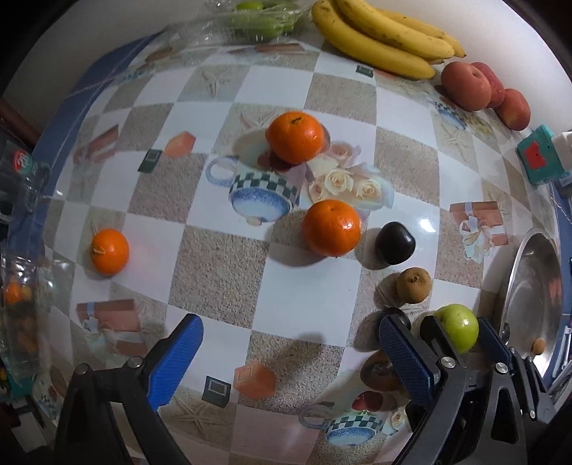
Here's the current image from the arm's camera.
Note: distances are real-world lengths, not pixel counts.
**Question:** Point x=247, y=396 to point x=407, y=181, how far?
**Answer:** The Euclidean distance from point x=247, y=396 to point x=407, y=181 measures 0.210 m.

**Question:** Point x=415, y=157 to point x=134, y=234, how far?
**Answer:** The Euclidean distance from point x=415, y=157 to point x=134, y=234 measures 0.251 m.

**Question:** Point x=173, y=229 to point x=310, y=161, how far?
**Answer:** The Euclidean distance from point x=173, y=229 to point x=310, y=161 measures 0.117 m.

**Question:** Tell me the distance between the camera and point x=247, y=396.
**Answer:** The range from the camera to point x=247, y=396 is 0.133 m.

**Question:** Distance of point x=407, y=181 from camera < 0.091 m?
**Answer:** no

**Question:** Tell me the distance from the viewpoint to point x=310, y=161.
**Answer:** As far as I can tell, point x=310, y=161 is 0.158 m from the camera.

